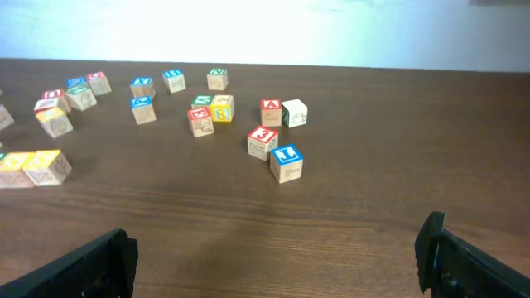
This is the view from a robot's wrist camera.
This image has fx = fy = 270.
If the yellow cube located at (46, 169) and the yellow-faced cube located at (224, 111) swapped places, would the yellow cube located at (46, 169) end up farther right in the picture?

Yes

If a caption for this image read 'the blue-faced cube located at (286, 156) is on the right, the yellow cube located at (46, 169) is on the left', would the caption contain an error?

No

